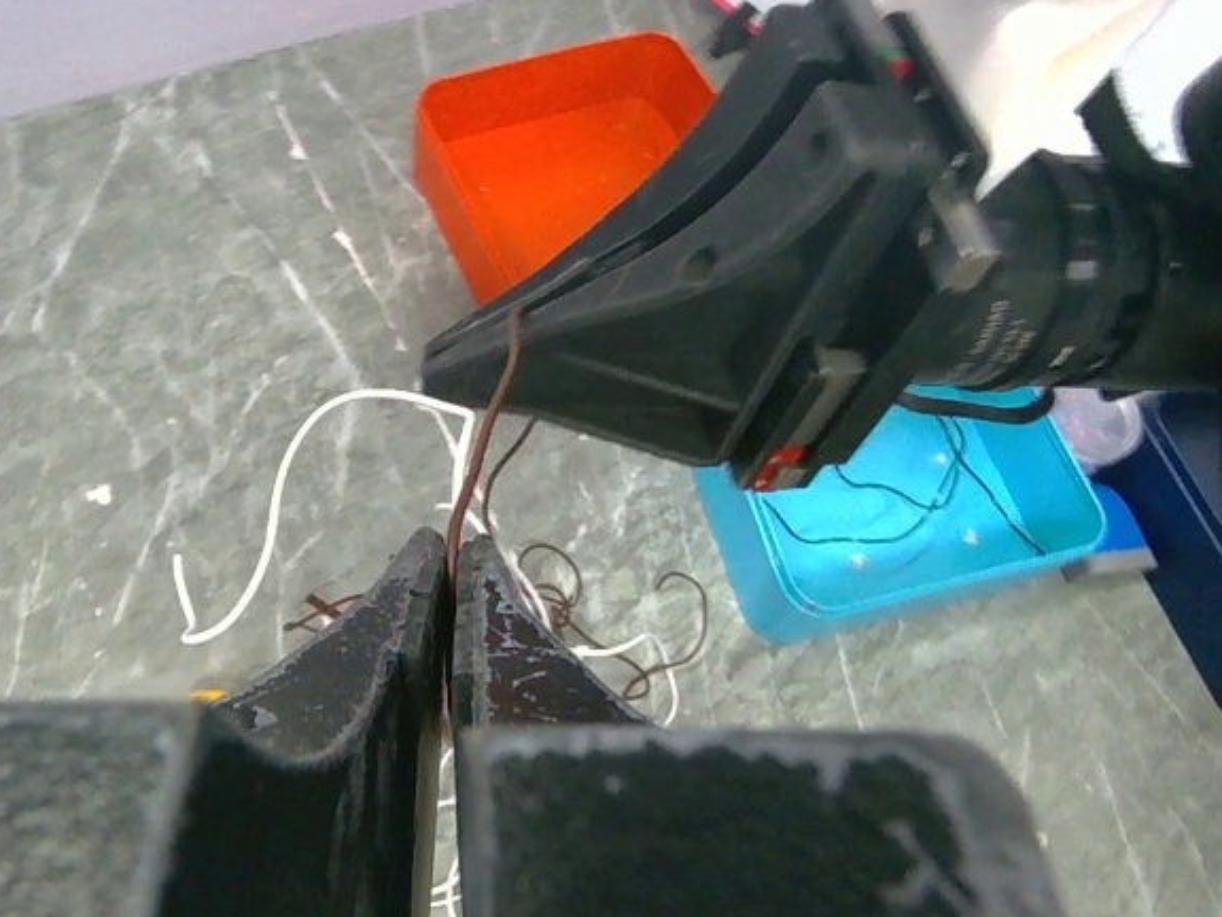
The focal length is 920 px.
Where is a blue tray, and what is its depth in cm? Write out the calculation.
Position in the image: (843, 559)
Edge pixels: (729, 567), (1073, 458)
Size in the image = √((1073 - 729)² + (567 - 458)²) = 361 px
True size ≈ 19.6 cm
Distance from the camera = focal length × true size / size in the image = 920 × 19.6 / 361 = 50.0 cm
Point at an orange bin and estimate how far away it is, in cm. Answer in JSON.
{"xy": [550, 130], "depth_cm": 61.3}
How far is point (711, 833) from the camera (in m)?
0.032
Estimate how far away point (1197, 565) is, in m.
0.486
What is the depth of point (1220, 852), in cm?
45.6
